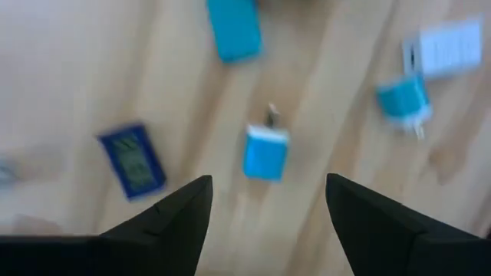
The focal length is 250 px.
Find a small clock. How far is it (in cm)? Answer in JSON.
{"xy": [135, 163], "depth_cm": 20.8}
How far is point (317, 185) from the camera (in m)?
0.233
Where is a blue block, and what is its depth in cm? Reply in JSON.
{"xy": [266, 142], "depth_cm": 18.8}
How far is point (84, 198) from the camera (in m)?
0.225
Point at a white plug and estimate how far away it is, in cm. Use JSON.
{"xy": [442, 53], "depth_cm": 18.8}
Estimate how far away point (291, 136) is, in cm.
22.2
